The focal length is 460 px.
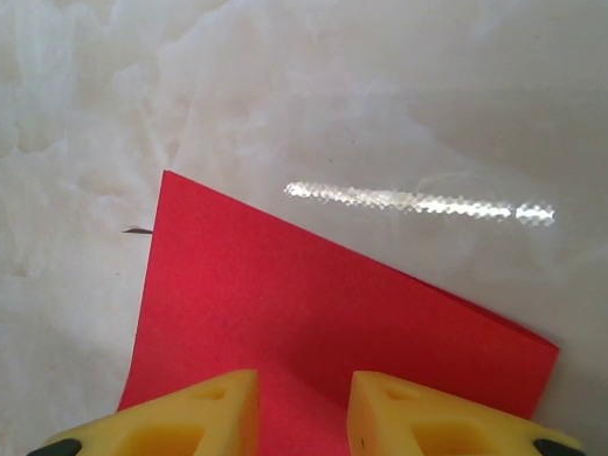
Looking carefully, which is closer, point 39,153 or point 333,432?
point 333,432

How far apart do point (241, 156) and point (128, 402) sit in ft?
0.274

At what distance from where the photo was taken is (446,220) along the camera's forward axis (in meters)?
0.082

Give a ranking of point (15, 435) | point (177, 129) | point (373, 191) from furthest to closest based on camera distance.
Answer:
point (15, 435), point (177, 129), point (373, 191)

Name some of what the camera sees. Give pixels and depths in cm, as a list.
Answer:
- pale marbled counter (400,61): 8.3 cm

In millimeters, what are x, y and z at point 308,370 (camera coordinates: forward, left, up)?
(100, -1, -31)

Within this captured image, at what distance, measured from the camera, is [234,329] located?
0.110 m

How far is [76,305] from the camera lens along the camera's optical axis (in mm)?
145

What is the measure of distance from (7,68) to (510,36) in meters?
0.158

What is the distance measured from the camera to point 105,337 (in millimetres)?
139

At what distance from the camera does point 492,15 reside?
0.074m

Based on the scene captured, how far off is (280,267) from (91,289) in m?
0.072

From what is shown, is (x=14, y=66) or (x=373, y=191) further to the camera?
(x=14, y=66)

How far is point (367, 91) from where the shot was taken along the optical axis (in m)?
0.087

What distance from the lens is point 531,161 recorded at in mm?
74

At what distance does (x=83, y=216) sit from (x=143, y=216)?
0.090ft

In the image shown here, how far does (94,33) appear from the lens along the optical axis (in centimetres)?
12.7

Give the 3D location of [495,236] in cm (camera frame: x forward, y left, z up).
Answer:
(7.8, -3.3, -0.1)
